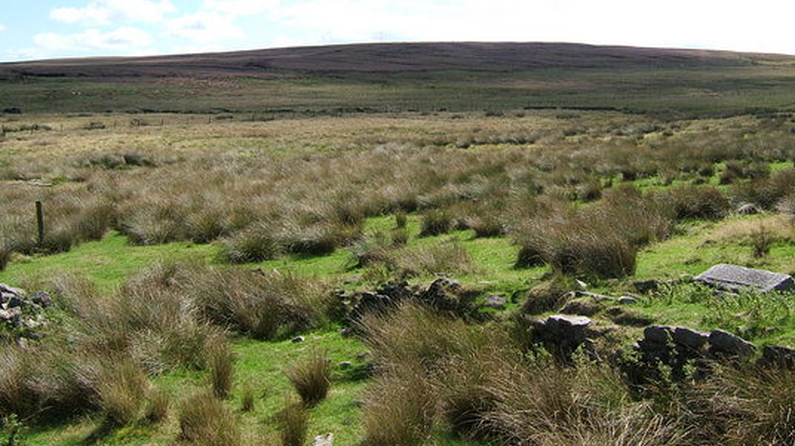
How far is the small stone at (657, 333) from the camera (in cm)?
662.5
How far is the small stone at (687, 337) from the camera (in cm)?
638.9
